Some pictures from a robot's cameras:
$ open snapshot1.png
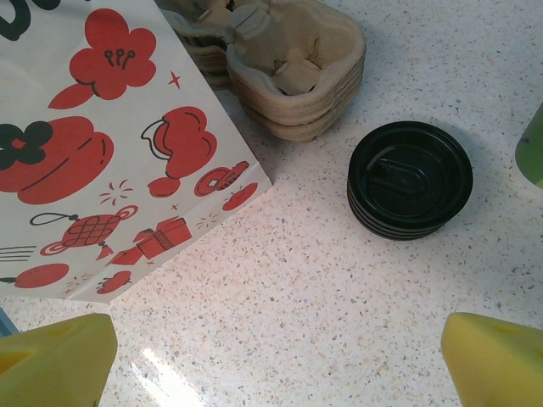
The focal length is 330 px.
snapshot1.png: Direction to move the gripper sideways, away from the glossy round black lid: left.
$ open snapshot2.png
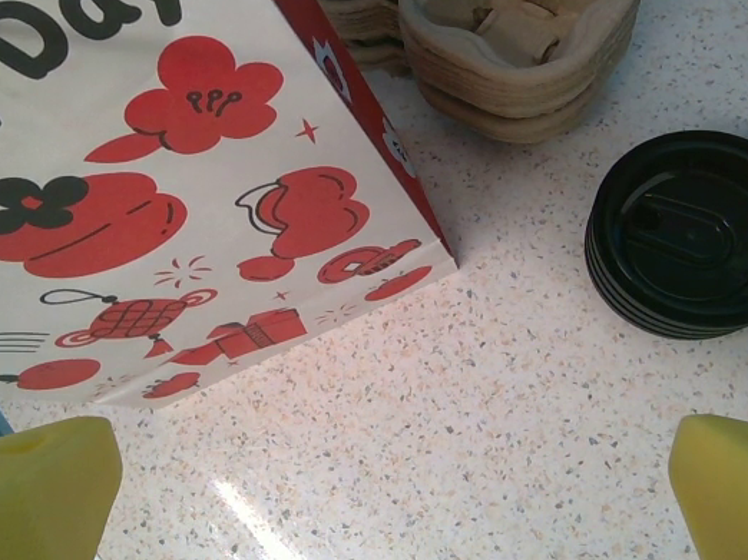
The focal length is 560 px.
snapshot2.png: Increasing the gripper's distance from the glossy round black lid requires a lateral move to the left.
